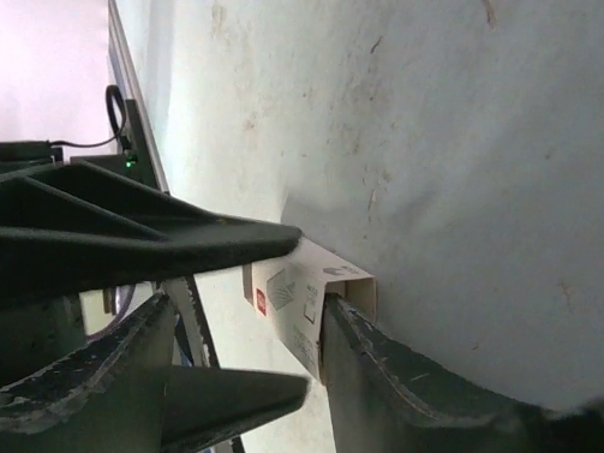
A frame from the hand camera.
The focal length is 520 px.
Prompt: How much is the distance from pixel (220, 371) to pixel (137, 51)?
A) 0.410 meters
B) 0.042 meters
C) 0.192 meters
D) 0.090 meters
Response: A) 0.410 meters

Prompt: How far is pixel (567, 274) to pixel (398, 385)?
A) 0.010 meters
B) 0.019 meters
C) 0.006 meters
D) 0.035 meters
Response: D) 0.035 meters

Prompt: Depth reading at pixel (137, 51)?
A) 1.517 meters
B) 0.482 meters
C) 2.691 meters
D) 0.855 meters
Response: B) 0.482 meters

